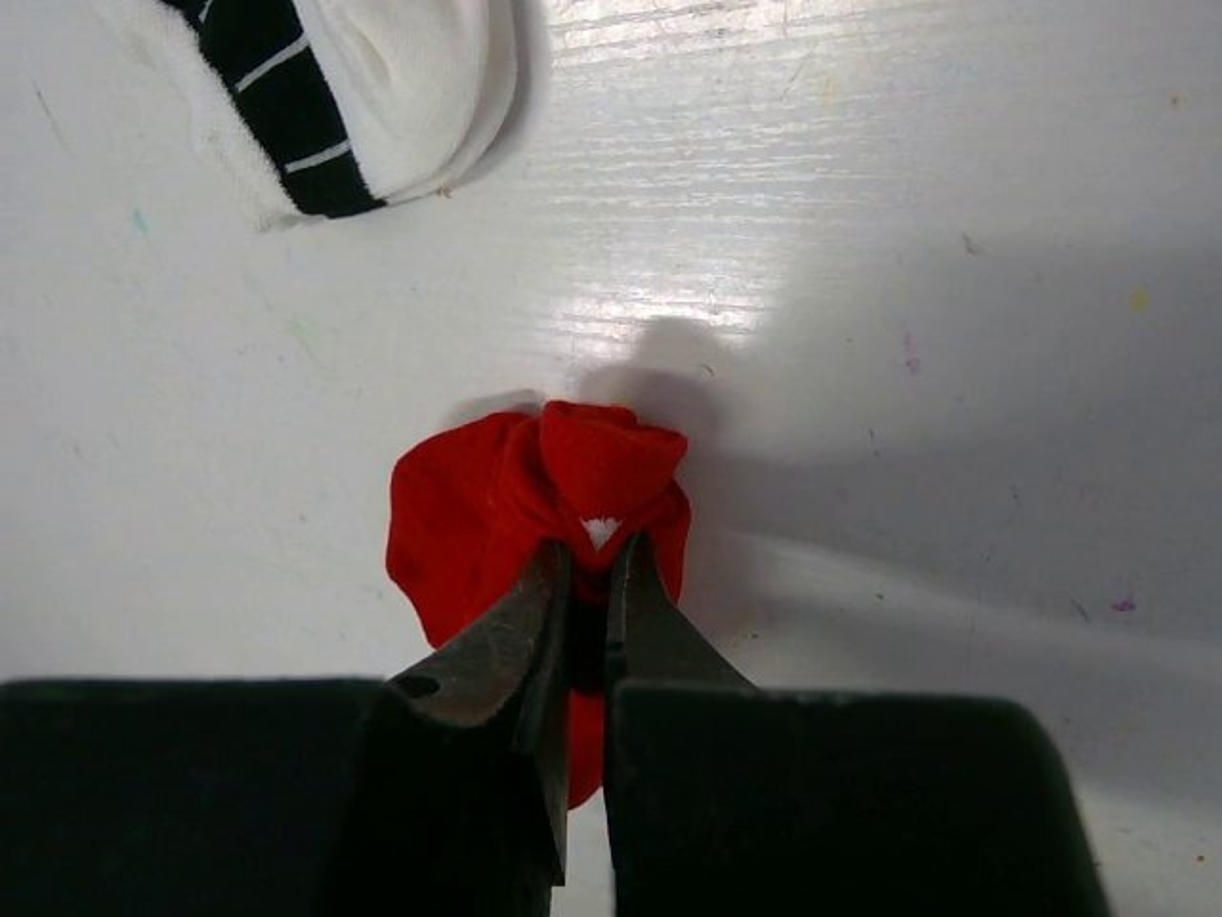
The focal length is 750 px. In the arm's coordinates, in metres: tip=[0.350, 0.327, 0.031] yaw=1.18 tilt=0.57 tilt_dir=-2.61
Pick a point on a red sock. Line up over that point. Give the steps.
Red sock: pixel (579, 476)
Spot straight below the gripper: (643, 498)
Offset right in the image ≈ -0.003 m
Offset up in the image ≈ 0.017 m
Image right, in the arm's axes = (cos(yaw), sin(yaw)) = (cos(1.18), sin(1.18)) = (0.381, 0.925)
Image up, in the arm's axes = (-sin(yaw), cos(yaw)) = (-0.925, 0.381)
Move = offset right × image right + offset up × image up = -0.003 × (0.381, 0.925) + 0.017 × (-0.925, 0.381) = (-0.017, 0.004) m
Target = tip + move = (0.350, 0.327) + (-0.017, 0.004) = (0.333, 0.331) m
Distance to move = √((-0.017)² + 0.004²) = 0.017 m
Lined up to begin with (within 0.02 m)? 0.017 < 0.02, so yes
